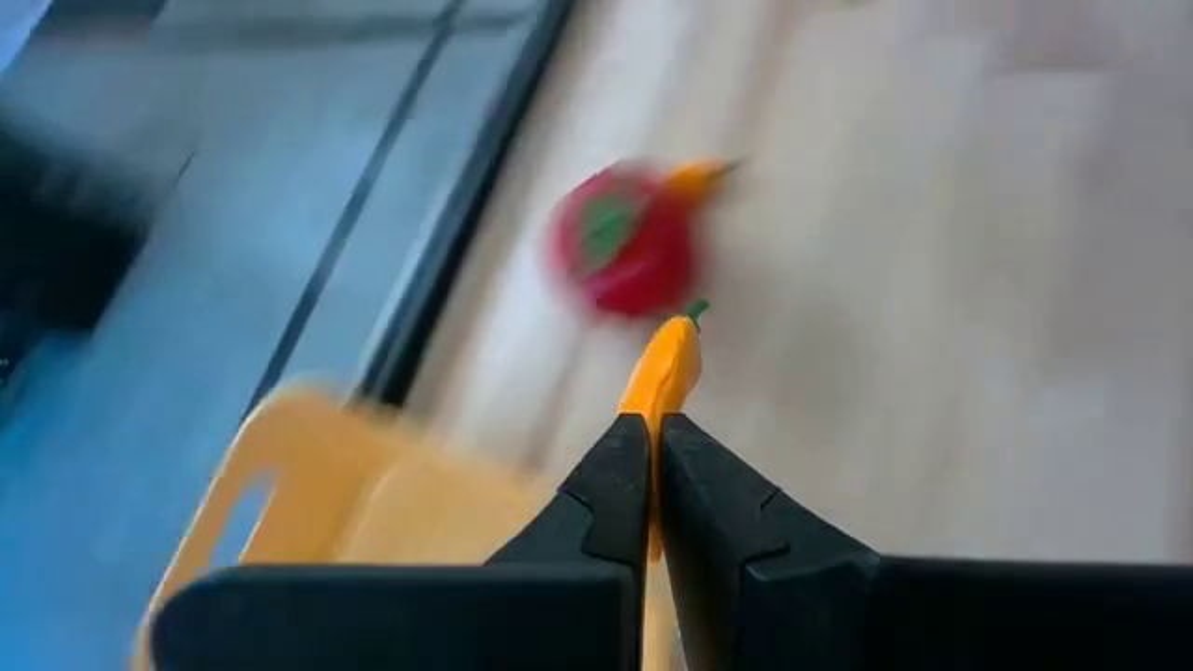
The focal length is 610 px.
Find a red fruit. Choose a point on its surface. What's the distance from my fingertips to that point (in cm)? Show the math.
Where the fingertips would meet: at (656, 446), depth ≈ 11.0 cm
Red fruit: at (623, 245), depth ≈ 23.7 cm
Ahead = object depth − fingertip depth = 23.7 − 11.0 = 12.7 cm
Right of the fingertips ≈ -0.1 cm
Down from the fingertips ≈ -5.6 cm
Straight-line distance = √(ahead² + right² + down²) = √(12.7² + (-0.1)² + (-5.6)²) = 13.9 cm
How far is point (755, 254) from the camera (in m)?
0.278
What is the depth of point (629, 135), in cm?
33.4
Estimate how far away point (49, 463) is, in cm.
202.9
